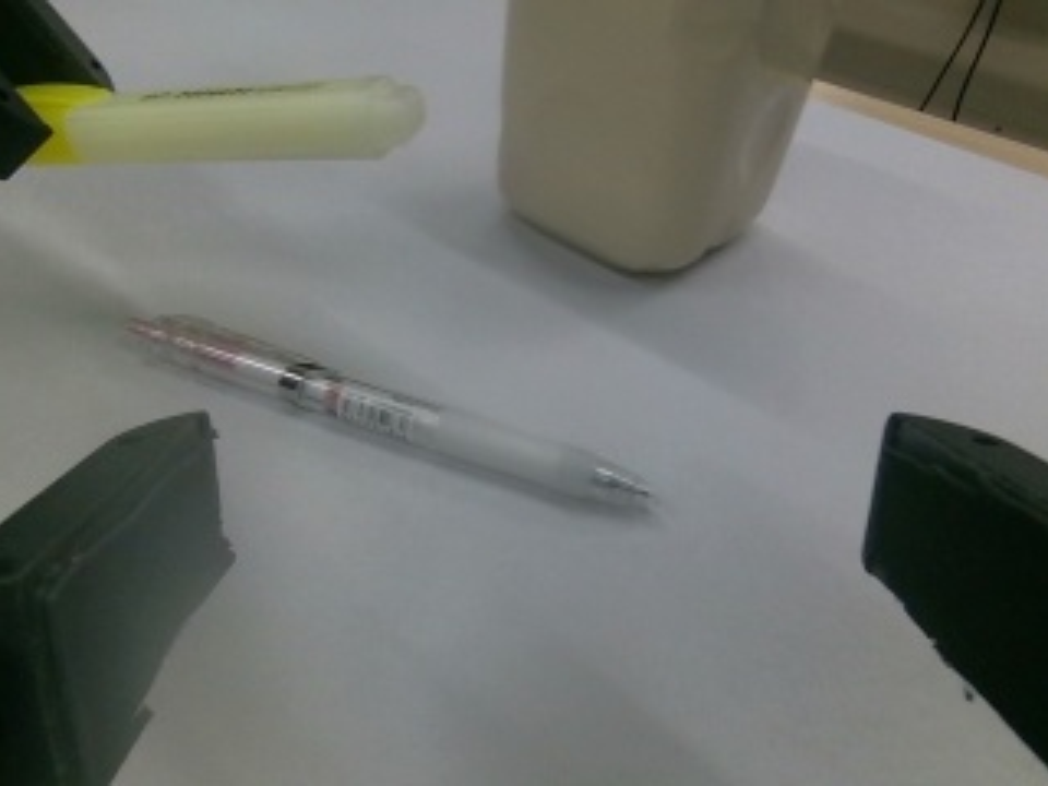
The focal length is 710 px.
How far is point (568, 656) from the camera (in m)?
0.139
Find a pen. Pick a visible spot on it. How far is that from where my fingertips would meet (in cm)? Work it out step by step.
Where the fingertips would meet: pixel (533, 433), depth ≈ 11.2 cm
Pen: pixel (185, 338), depth ≈ 18.9 cm
Forward = object depth − fingertip depth = 18.9 − 11.2 = 7.7 cm
Right of the fingertips ≈ -8.7 cm
Down from the fingertips ≈ -2.1 cm
Total distance = √(forward² + right² + down²) = √(7.7² + (-8.7)² + (-2.1)²) = 11.8 cm
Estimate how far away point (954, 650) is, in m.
0.079
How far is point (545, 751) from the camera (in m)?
0.126
